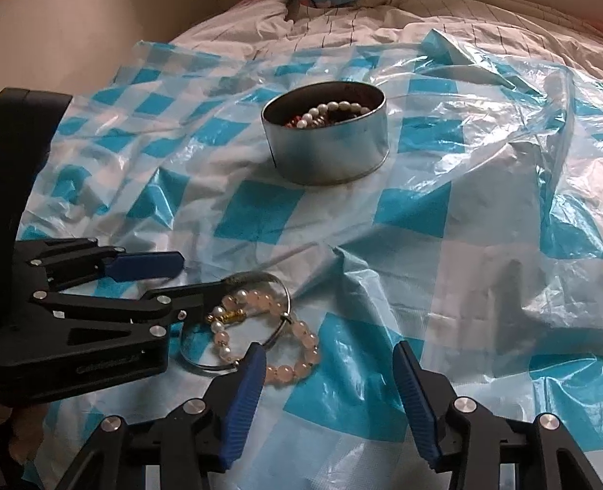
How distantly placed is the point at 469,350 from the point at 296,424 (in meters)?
0.085

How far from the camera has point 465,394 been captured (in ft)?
0.330

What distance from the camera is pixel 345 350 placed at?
130 millimetres

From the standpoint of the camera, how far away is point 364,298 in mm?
140

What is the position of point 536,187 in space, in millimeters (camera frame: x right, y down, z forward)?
(133, -38, 129)

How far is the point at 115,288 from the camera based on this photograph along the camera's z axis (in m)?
0.207

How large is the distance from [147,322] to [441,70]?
41.6 cm

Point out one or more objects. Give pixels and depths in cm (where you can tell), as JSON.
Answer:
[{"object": "plastic sheet", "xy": [544, 224], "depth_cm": 12.3}, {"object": "striped bed cover", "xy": [423, 12]}, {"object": "round metal tin", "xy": [328, 140], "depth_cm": 19.0}, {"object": "pink bead bracelet", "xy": [280, 339]}]

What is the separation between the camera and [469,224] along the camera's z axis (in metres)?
0.139

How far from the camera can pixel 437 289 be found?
0.134 m

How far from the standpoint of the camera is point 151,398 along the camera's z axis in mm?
130

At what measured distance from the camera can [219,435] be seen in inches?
2.58

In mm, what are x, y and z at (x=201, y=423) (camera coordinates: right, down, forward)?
(-29, 48, 68)

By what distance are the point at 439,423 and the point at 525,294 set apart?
89 millimetres

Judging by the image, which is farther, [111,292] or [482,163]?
[111,292]

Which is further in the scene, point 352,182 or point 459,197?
point 352,182

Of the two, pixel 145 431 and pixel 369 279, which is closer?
pixel 145 431

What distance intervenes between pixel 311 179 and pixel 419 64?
0.295 m
